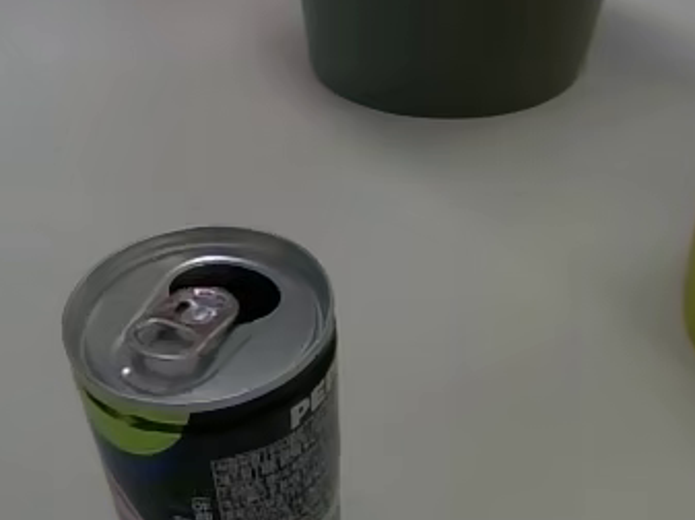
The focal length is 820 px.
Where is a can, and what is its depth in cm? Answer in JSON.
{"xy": [213, 473], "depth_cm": 15.1}
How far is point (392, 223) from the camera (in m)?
0.35
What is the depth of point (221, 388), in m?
0.14
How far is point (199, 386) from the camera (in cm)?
14.4
